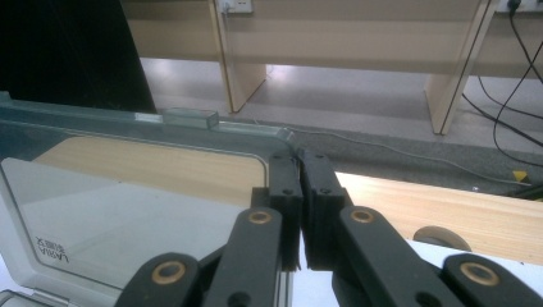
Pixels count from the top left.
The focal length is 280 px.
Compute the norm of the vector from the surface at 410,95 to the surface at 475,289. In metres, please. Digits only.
2.018
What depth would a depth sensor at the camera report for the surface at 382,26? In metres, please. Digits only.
1.234
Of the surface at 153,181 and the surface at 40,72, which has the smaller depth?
surface at 153,181
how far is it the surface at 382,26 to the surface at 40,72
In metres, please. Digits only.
1.387
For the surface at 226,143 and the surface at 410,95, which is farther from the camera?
surface at 410,95
